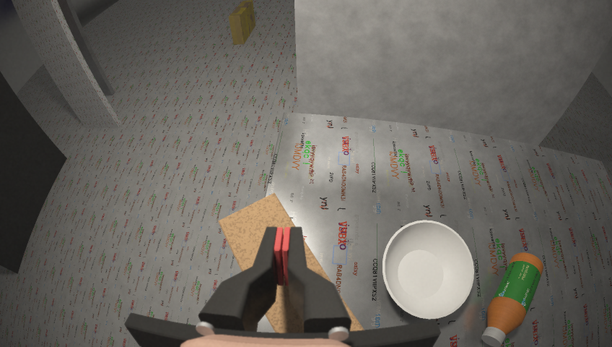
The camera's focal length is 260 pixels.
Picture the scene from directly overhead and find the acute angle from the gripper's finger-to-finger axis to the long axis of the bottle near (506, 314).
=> 44°.
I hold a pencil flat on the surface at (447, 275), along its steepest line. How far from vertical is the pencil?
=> 56°.
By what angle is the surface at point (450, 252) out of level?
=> 48°.
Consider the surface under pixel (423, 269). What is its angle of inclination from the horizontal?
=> 0°.
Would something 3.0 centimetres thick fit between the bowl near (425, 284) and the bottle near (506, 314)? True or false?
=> True.
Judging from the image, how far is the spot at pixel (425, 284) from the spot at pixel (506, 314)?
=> 11.6 centimetres.
